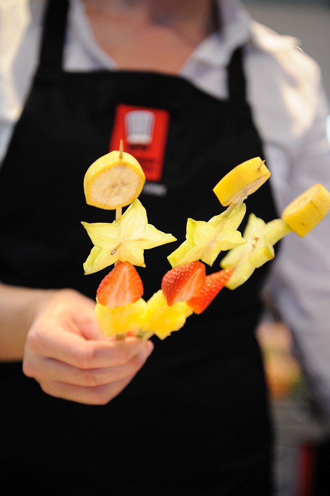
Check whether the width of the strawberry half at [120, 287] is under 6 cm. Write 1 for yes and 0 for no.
1
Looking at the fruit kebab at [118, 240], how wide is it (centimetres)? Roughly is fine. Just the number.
5
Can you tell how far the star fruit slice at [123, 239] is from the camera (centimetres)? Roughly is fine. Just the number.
43
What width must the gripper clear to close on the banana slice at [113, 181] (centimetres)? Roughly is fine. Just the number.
4
